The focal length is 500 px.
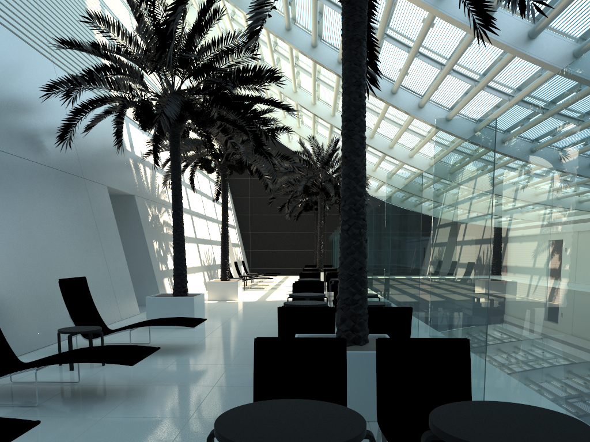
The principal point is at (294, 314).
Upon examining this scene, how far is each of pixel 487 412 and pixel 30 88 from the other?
10.6 meters

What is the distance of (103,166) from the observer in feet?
41.1

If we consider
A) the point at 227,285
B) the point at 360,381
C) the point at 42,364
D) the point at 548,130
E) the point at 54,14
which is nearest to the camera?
the point at 548,130

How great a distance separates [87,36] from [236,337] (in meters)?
9.97

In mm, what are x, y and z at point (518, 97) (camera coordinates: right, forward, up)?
(5528, 12406, 5361)

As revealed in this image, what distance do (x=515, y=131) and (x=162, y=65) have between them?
7506 millimetres

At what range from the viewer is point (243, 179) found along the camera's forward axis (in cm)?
3462

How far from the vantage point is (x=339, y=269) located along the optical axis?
196 inches

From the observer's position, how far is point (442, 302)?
4.41 m

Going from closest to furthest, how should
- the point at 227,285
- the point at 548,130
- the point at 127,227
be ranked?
the point at 548,130 < the point at 127,227 < the point at 227,285

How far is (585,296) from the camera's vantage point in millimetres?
2829

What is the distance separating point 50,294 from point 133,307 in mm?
3671

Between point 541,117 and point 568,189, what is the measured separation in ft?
2.23

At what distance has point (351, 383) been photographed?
453 centimetres

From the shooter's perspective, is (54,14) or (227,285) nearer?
(54,14)

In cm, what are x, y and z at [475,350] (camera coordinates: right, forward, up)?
(160, 445, -32)

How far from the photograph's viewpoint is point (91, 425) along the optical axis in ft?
14.7

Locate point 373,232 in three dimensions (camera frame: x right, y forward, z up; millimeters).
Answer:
(1557, 9943, 1628)

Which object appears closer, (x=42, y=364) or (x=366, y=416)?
(x=366, y=416)

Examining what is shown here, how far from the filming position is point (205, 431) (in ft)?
14.2

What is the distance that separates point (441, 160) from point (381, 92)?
12.9 meters

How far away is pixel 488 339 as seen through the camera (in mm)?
4395

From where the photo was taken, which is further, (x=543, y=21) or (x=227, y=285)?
(x=227, y=285)
